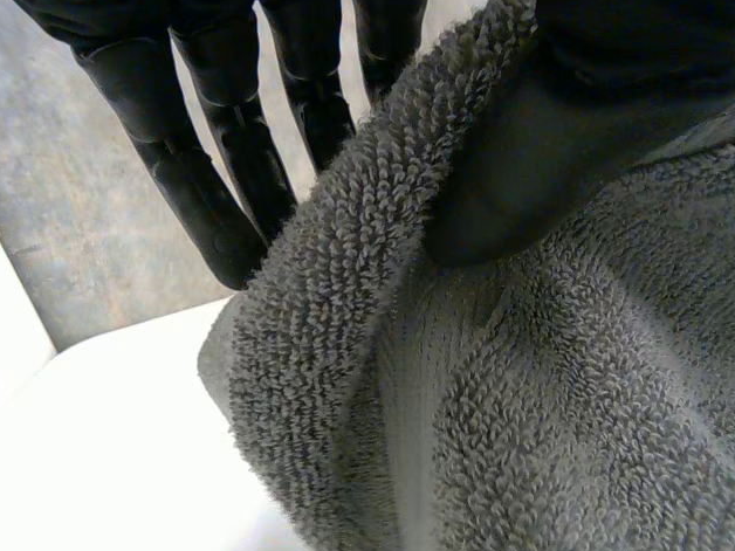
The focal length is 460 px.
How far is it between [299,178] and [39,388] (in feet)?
1.323

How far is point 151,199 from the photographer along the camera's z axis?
594 millimetres

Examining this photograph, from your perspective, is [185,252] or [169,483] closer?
[169,483]

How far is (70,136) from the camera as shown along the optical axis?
55.4 cm

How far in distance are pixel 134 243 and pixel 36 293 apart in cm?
13.9

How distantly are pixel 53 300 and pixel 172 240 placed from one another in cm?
17.4

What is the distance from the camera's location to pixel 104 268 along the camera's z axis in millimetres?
604

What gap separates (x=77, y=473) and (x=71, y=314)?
0.924 feet

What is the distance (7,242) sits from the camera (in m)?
0.573

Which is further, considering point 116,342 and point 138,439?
point 116,342

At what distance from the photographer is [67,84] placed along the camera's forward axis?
0.540m

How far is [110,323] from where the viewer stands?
0.622 m

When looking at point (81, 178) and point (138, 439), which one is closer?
point (138, 439)

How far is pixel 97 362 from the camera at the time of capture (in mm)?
556

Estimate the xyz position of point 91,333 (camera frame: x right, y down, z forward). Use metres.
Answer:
(-0.373, 0.079, 0.619)

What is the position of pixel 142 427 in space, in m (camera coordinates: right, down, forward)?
(-0.217, 0.147, 0.439)

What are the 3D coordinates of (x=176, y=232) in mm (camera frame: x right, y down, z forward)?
(-254, -57, 610)

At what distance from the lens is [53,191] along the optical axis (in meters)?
0.567

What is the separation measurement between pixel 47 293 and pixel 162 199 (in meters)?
0.195

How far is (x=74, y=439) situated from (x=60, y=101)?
0.387 m

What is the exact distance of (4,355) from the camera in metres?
0.532
